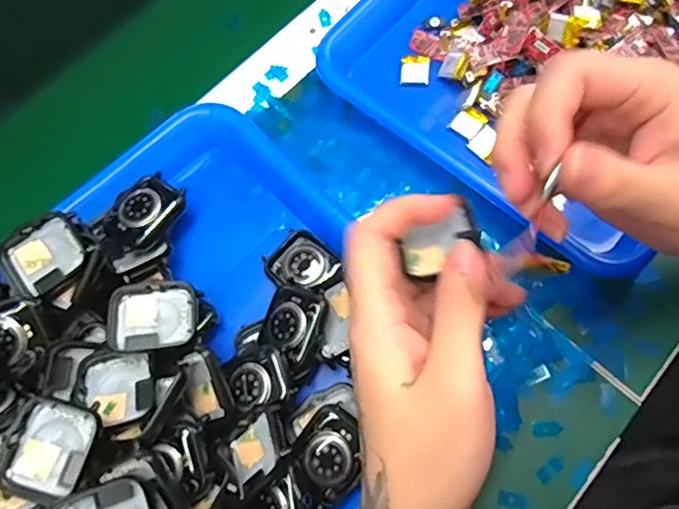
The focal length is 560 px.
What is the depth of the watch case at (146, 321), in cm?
29.9
